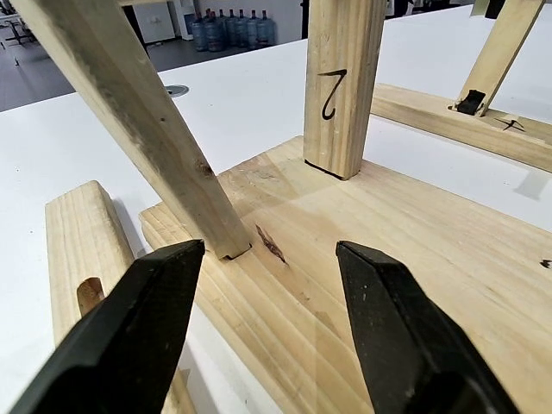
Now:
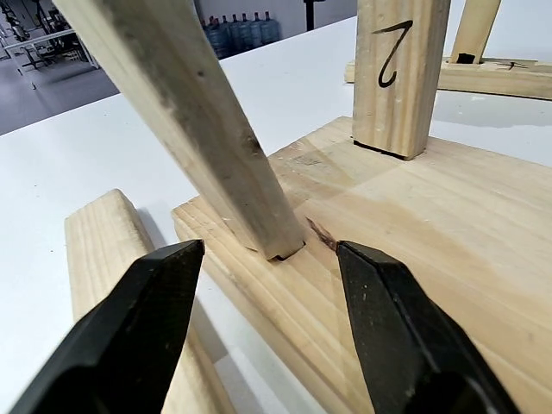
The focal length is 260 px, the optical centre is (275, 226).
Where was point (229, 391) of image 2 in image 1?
hidden
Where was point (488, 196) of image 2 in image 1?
[396, 213]
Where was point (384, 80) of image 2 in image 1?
[326, 114]
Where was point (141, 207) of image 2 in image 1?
[116, 197]
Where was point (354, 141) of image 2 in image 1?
[304, 160]
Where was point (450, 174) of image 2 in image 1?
[373, 193]
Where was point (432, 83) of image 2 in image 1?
[362, 121]
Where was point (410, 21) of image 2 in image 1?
[345, 70]
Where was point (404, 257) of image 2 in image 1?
[322, 255]
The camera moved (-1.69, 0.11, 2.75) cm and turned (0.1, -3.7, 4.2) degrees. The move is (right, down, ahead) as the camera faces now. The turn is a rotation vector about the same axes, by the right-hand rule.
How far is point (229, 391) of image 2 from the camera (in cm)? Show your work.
Same point in image 1: hidden, so can't triangulate
Depth ≈ 9.7 cm
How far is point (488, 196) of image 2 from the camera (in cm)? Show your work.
Same point in image 1: (396, 213)
Lens distortion: small
With the camera's turn undone = (396, 213) rotated by (-0.1, 3.7, -4.2) degrees = (416, 203)
Parallax in x = 416 - 488 = -72 px
Pixels from centre = 416 - 275 = 141 px
Depth = (focal length · move right - pixels from centre · move ahead) / parallax = (260 · (-1.69) - 141 · 2.75) / (-72) = (-439.4 - 387.75) / (-72) = -827.15 / (-72) = 11.5 cm
